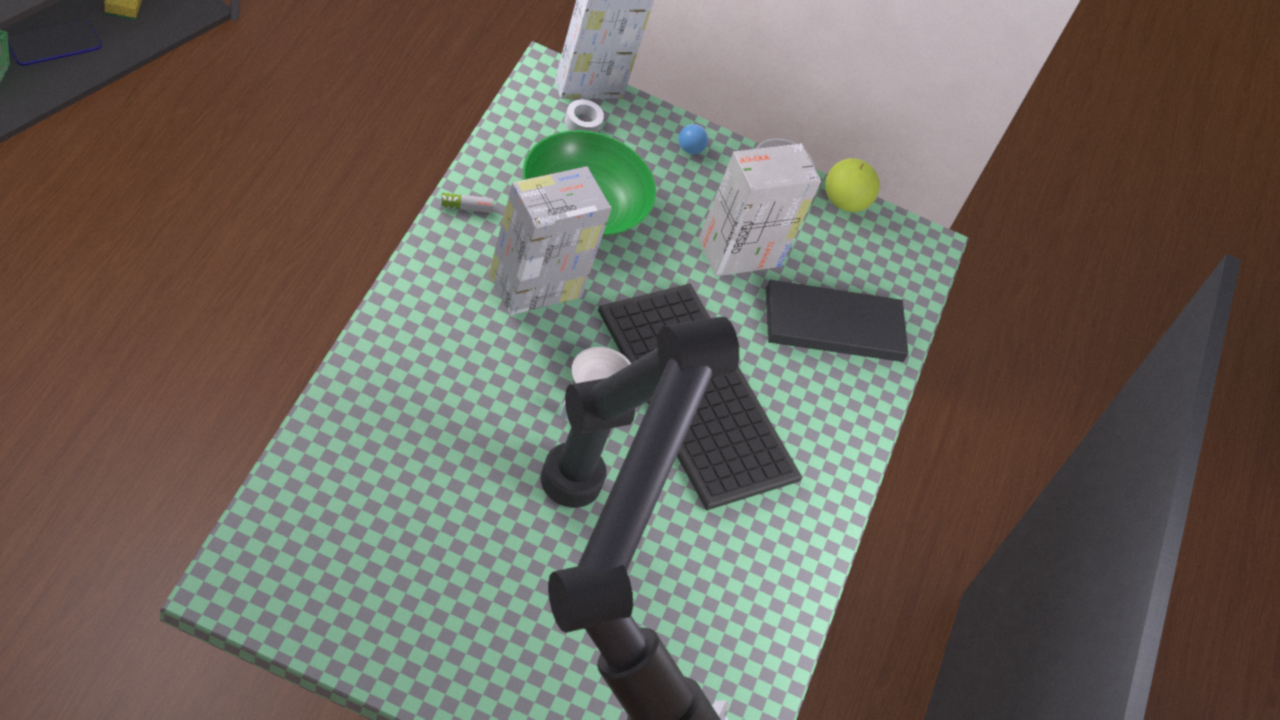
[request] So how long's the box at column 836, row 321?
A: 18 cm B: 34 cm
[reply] A: 18 cm
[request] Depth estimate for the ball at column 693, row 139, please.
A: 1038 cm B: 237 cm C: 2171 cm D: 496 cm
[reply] B: 237 cm
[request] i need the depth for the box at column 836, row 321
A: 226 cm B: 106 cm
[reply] A: 226 cm
